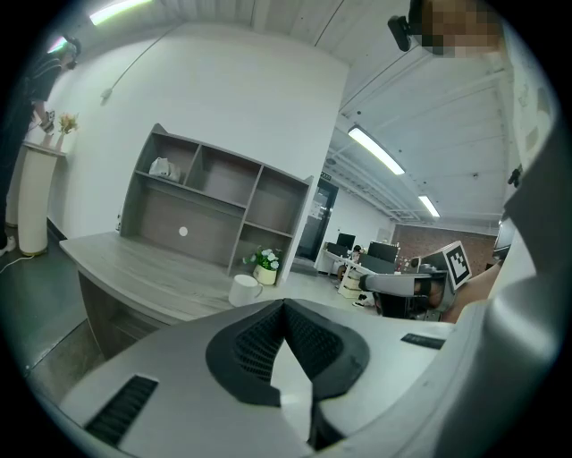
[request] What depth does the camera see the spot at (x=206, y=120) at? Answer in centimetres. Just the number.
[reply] 60.7
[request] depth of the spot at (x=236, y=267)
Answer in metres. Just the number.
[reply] 0.731
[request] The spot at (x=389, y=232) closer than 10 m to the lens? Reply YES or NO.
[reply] YES
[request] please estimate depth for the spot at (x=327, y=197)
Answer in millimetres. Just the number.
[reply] 3854
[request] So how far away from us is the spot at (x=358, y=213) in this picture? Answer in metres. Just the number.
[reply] 4.144
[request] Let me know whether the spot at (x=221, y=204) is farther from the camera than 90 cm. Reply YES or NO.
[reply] NO
